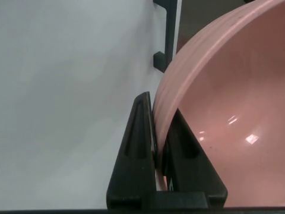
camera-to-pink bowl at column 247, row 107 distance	15.5 centimeters
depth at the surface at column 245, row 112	15.6 centimeters
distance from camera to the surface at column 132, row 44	19.6 centimeters
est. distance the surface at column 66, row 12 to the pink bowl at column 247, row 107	15.1 centimeters
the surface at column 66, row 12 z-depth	13.3 centimeters
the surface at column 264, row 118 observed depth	15.6 centimeters
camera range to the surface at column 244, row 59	13.4 centimeters
